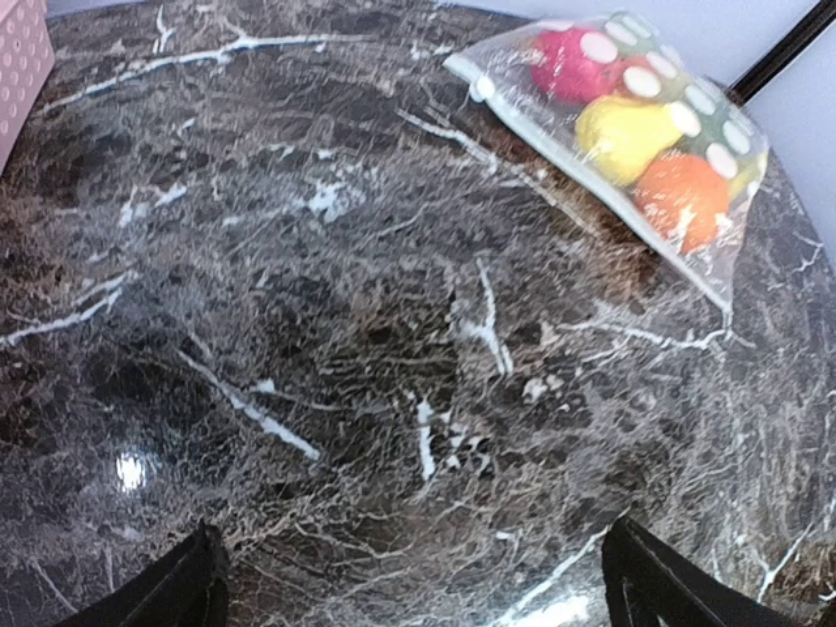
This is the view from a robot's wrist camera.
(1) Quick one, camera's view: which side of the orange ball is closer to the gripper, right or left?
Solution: left
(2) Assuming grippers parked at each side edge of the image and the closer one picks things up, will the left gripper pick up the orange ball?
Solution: no
